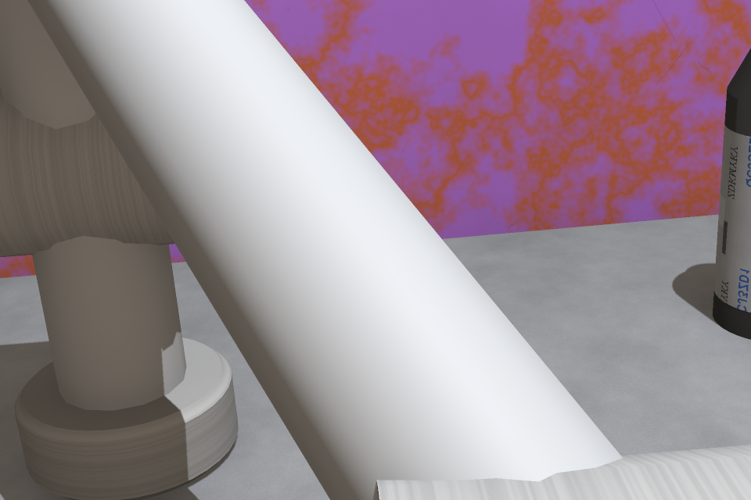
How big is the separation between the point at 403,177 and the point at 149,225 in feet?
0.959

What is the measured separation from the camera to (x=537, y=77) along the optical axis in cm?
65.7

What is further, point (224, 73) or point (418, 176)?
point (418, 176)

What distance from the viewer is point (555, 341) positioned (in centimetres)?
54.4

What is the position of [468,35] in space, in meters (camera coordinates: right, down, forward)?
(0.057, -0.133, 0.644)

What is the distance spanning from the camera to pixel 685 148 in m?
0.683

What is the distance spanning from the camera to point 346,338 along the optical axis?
21.5 cm

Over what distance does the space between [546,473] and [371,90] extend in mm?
482

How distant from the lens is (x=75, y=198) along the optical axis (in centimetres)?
39.3

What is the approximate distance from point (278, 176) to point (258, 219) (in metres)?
0.012

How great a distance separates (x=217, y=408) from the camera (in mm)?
446

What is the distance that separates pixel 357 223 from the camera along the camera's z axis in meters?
0.231

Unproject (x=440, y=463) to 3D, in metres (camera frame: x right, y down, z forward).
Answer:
(0.012, 0.040, 0.195)

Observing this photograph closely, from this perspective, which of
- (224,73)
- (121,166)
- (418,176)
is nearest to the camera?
(224,73)

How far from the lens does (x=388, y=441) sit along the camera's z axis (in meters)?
0.203

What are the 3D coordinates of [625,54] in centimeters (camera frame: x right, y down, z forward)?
(15.7, -12.3, 65.7)

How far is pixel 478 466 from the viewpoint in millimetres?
193

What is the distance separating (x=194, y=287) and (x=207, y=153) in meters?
0.399

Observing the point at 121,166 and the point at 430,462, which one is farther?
the point at 121,166

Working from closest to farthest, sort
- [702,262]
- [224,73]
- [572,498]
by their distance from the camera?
[572,498]
[224,73]
[702,262]

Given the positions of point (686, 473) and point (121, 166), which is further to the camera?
point (121, 166)

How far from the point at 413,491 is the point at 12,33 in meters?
0.265

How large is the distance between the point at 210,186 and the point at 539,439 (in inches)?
3.96
